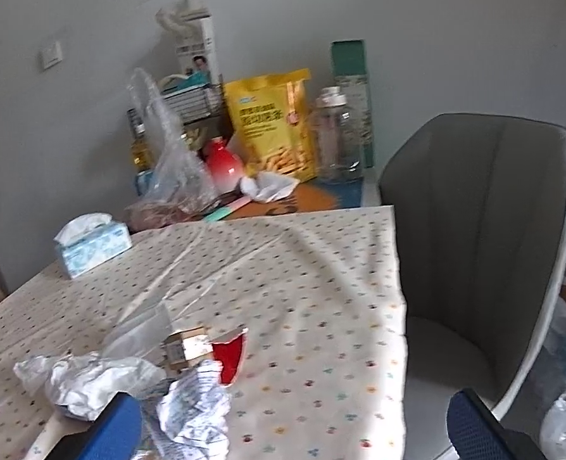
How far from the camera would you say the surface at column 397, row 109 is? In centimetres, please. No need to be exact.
about 105cm
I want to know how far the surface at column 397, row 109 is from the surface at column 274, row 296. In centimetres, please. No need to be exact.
about 80cm
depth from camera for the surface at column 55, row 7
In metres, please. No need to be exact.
about 1.12m
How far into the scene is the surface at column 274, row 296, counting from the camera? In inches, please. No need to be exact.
about 18in
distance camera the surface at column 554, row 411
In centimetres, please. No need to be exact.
about 71cm
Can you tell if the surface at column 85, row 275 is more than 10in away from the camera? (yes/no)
yes
